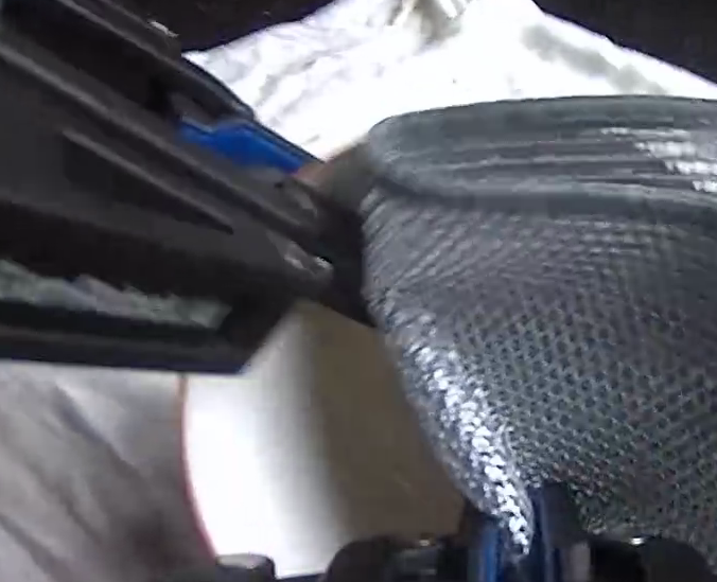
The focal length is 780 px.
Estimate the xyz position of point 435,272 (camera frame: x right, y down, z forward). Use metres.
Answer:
(0.012, -0.003, 0.127)

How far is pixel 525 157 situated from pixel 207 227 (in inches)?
2.39

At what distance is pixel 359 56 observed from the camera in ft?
1.019

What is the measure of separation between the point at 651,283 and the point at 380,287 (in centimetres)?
4.3

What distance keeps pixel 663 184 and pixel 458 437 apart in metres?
0.052

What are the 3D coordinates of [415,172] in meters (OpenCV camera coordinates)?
(0.009, -0.019, 0.128)

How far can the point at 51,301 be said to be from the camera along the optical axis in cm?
7.4

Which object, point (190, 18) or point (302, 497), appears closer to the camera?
point (302, 497)

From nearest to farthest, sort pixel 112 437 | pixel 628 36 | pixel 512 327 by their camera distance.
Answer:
pixel 512 327
pixel 112 437
pixel 628 36

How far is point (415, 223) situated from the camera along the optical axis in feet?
0.418

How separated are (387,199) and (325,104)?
17.0 cm

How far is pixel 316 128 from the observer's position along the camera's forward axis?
0.285 m

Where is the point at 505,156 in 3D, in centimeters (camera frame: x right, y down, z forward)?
(2.4, -2.2, 12.7)

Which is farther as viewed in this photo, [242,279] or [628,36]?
[628,36]

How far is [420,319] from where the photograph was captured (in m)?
0.127

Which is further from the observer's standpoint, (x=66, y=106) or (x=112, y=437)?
(x=112, y=437)

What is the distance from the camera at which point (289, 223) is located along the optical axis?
0.327 feet

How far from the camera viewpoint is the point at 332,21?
13.20 inches

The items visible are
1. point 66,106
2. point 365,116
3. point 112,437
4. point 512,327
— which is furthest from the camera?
point 365,116

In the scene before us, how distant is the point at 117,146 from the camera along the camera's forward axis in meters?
0.079

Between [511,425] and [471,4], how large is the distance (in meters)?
0.237

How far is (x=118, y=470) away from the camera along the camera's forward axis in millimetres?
208
